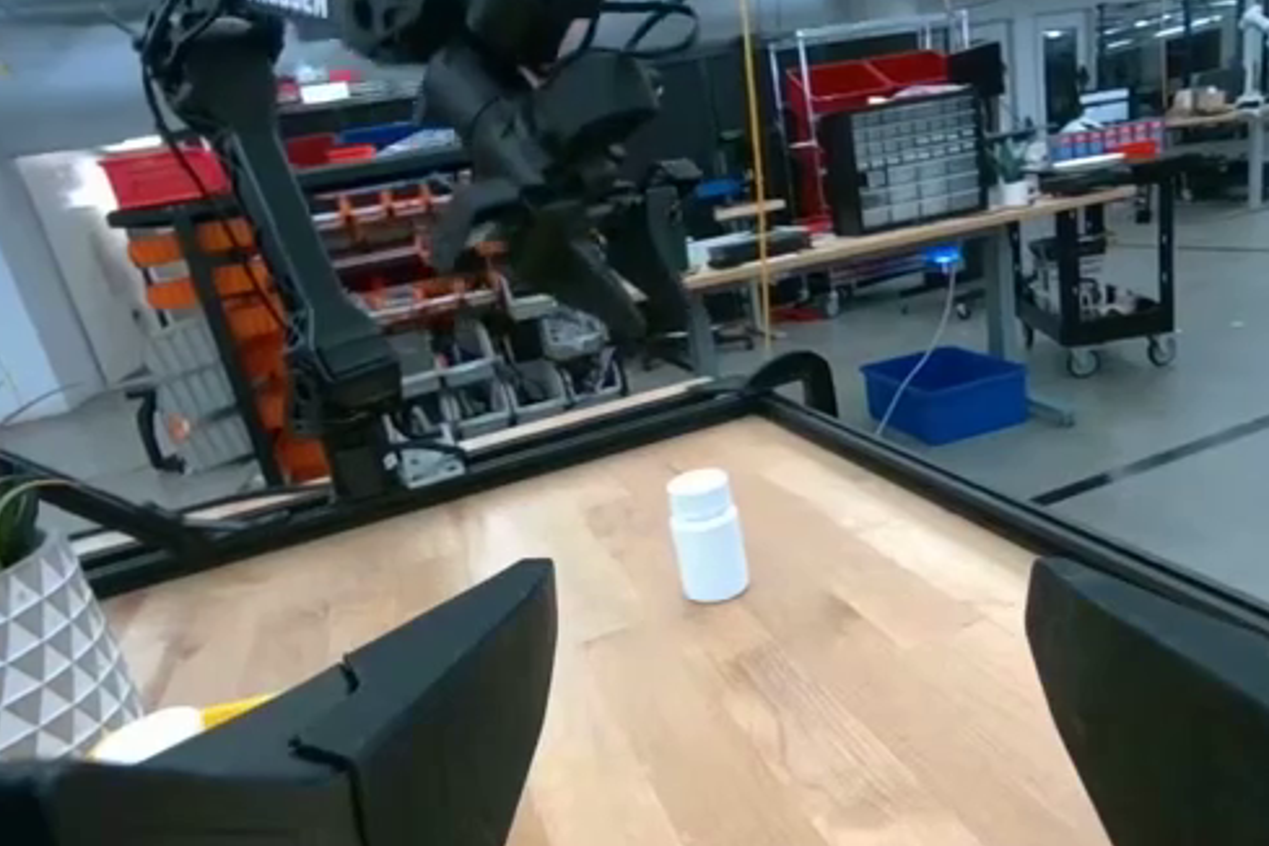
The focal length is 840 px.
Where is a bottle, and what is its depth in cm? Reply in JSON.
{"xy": [707, 530], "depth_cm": 47.3}
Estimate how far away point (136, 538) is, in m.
0.686
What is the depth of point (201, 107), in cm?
61.9
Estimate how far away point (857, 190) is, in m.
2.592
